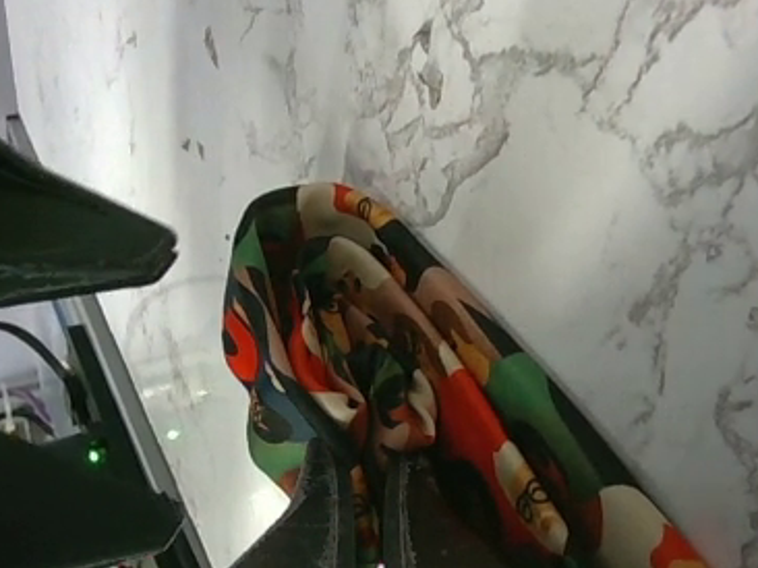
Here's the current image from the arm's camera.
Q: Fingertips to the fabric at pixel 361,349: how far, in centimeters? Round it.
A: 2 cm.
